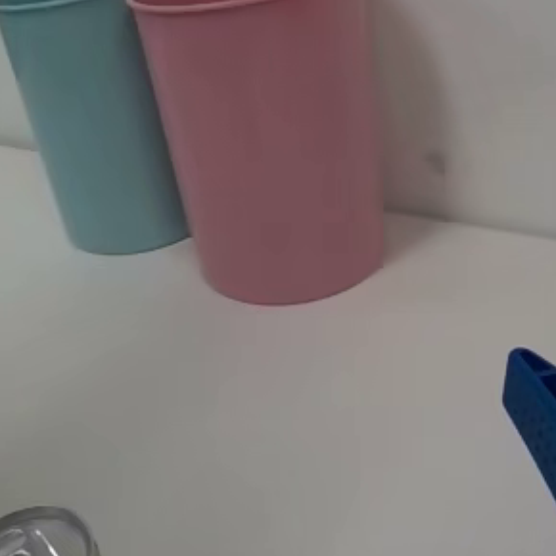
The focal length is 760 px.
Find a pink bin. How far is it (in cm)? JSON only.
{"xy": [267, 94], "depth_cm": 47.2}
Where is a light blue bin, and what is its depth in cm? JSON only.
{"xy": [77, 60], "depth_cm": 56.8}
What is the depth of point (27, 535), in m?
0.266
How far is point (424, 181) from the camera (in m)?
0.602
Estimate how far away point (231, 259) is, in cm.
54.1
